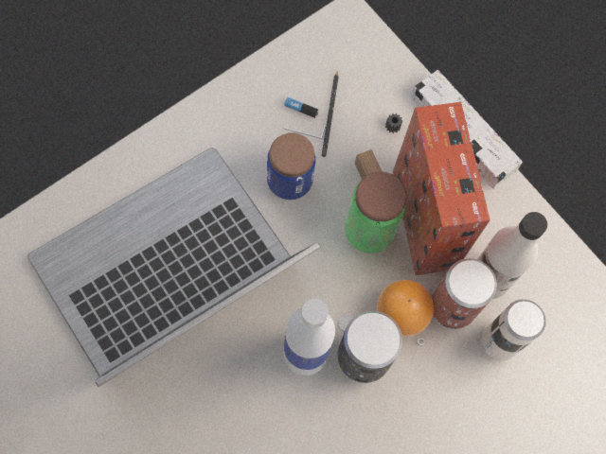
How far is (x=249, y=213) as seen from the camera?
4.382 ft

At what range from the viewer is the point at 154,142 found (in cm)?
137.8

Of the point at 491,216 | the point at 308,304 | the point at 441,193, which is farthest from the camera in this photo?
the point at 491,216

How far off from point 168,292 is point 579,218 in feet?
4.59

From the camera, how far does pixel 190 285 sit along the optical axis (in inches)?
51.01

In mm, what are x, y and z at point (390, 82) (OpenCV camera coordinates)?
(132, -218, 1429)

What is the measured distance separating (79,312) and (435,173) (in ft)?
1.68

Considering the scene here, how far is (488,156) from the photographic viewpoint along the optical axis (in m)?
1.35

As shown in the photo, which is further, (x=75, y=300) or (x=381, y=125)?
(x=381, y=125)

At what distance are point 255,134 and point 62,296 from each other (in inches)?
14.22

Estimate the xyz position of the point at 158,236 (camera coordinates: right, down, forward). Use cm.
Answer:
(-20.1, 1.4, 131.8)

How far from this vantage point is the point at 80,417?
4.075ft

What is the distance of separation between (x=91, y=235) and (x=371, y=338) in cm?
42.2

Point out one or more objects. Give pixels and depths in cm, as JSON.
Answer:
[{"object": "block", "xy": [366, 164], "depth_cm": 134.8}]

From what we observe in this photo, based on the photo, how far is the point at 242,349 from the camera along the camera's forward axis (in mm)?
1282

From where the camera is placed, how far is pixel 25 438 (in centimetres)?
123.0

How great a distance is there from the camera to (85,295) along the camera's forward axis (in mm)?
1284

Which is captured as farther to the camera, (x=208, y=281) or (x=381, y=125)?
(x=381, y=125)
